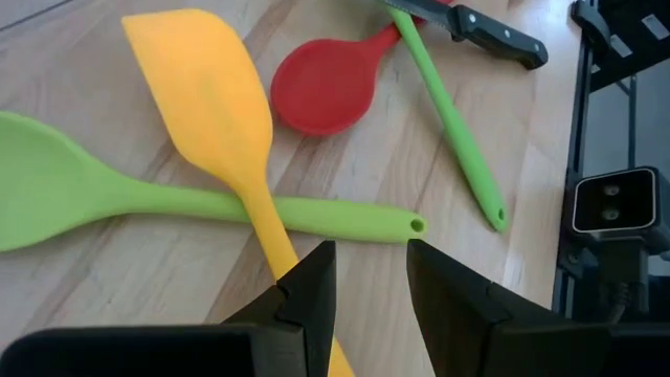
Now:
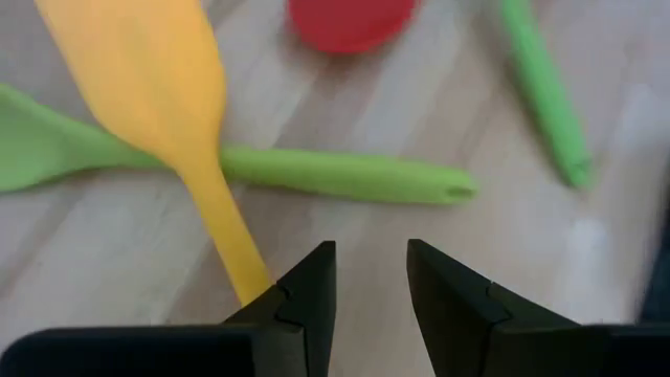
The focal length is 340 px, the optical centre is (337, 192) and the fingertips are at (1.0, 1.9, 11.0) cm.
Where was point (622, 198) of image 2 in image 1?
[531, 238]
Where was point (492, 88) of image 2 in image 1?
[432, 155]
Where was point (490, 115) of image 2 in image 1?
[432, 176]
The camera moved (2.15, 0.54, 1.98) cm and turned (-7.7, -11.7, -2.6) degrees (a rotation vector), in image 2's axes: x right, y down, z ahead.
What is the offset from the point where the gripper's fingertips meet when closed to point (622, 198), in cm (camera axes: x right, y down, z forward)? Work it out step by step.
In image 1: (531, 238)
Lens distortion: small, but the shift is too small to rely on once the turn is undone
Depth ~ 16.8 cm
Right of the camera ~ 14.3 cm
Down from the camera ~ 0.3 cm
Offset = (right, down, depth) - fingertips = (14.3, 0.3, 16.8) - (1.0, 1.9, 11.0) = (13.3, -1.6, 5.8) cm
If I closed now, would that point be between the fingertips? no
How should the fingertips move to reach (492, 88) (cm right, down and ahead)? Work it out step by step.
In image 1: (432, 155)
Lens distortion: small, but the shift is too small to rely on once the turn is undone
Depth ~ 15.6 cm
Right of the camera = (x - centre x) * depth / focal length = (492 - 337) * 15.6 / 340 = 7.1 cm
Down from the camera = (y - centre y) * depth / focal length = (88 - 192) * 15.6 / 340 = -4.8 cm
Offset = (right, down, depth) - fingertips = (7.1, -4.8, 15.6) - (1.0, 1.9, 11.0) = (6.1, -6.7, 4.6) cm
If I closed now, would that point be between the fingertips? no
